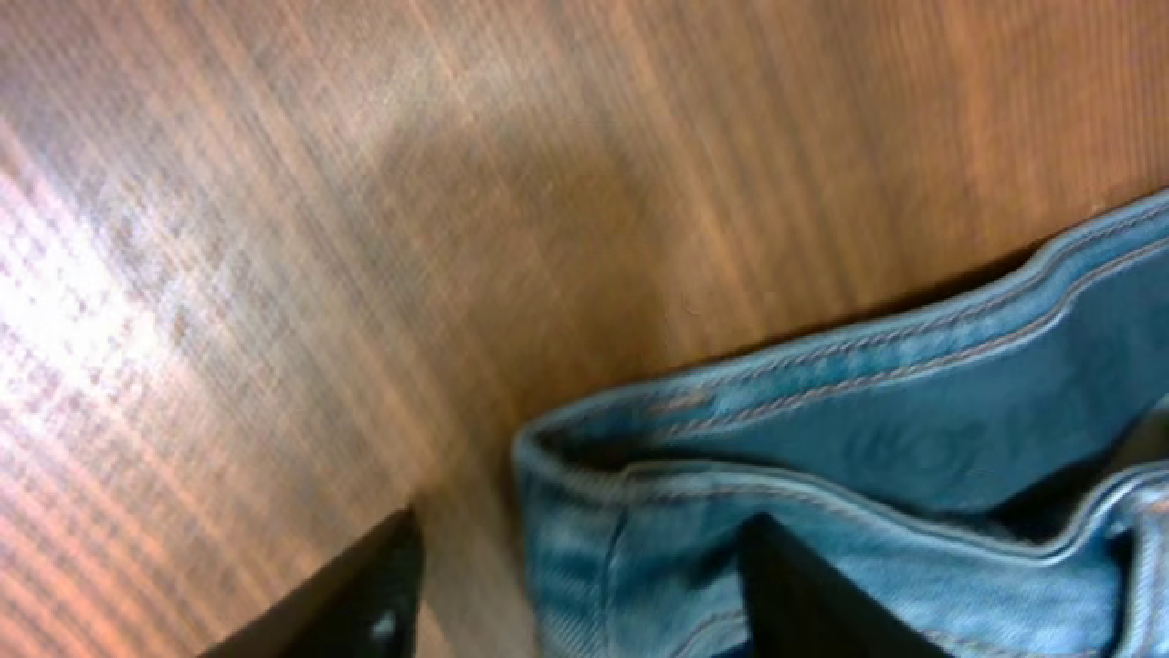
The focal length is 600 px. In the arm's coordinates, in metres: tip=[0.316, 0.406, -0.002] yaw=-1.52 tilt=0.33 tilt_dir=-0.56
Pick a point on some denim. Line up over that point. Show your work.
Denim: at (874, 430)
Going straight down, the gripper lands at: (573, 521)
Error right in the image ≈ 0.057 m
Error up in the image ≈ 0.012 m
Image right, in the arm's axes = (cos(yaw), sin(yaw)) = (cos(-1.52), sin(-1.52)) = (0.051, -0.999)
Image up, in the arm's axes = (-sin(yaw), cos(yaw)) = (0.999, 0.051)
Move = error right × image right + error up × image up = 0.057 × (0.051, -0.999) + 0.012 × (0.999, 0.051) = (0.015, -0.056) m
New position = tip + move = (0.316, 0.406) + (0.015, -0.056) = (0.331, 0.350) m
Length of the move = √(0.015² + (-0.056)²) = 0.058 m
Already lined up (within 0.02 m)? 0.058 ≥ 0.02, so no
